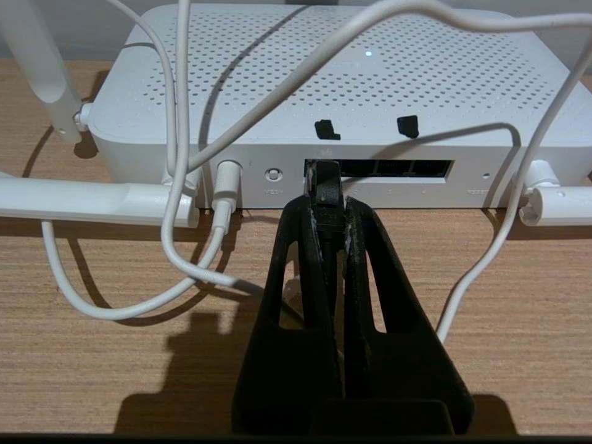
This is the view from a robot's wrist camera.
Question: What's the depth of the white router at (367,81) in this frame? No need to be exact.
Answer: 184 mm

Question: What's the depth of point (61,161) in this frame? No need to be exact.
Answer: 202 mm

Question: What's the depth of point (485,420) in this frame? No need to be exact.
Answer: 125 mm

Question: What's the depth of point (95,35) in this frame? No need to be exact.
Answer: 289 mm

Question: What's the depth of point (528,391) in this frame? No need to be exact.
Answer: 131 mm

